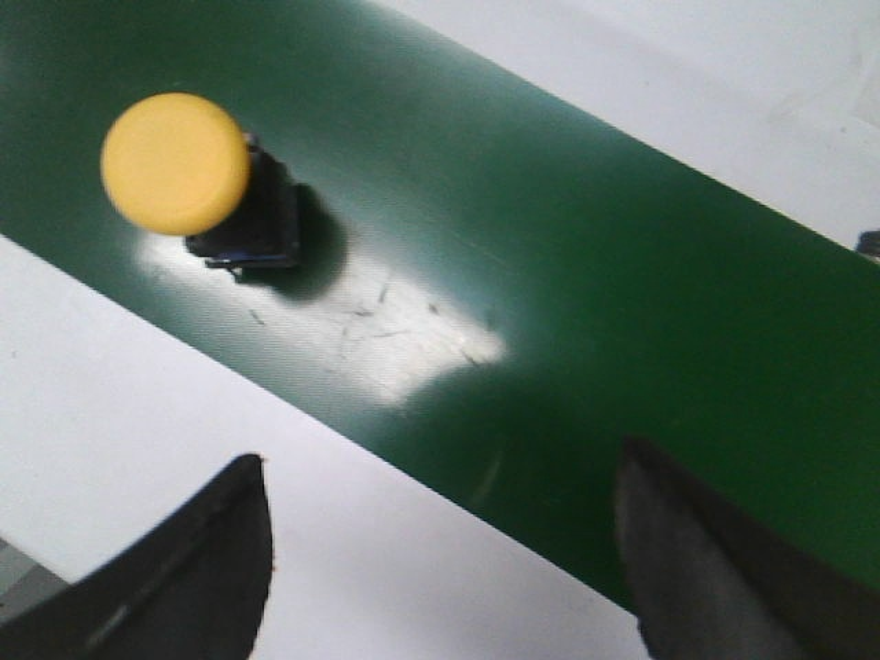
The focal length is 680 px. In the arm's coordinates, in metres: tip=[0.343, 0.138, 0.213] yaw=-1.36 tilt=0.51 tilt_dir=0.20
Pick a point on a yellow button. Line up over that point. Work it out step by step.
Yellow button: at (175, 164)
Where the gripper would land: (449, 457)
Offset right in the picture ~ -0.068 m
Offset up in the picture ~ 0.079 m
Picture right, in the arm's axes = (cos(yaw), sin(yaw)) = (cos(-1.36), sin(-1.36)) = (0.209, -0.978)
Picture up, in the arm's axes = (-sin(yaw), cos(yaw)) = (0.978, 0.209)
Move = offset right * picture right + offset up * picture up = -0.068 * (0.209, -0.978) + 0.079 * (0.978, 0.209) = (0.063, 0.083) m
Target = tip + move = (0.343, 0.138) + (0.063, 0.083) = (0.406, 0.221) m
Distance to move = sqrt(0.063**2 + 0.083**2) = 0.104 m
Lined up before the move (within 0.02 m)? 0.104 >= 0.02, so no
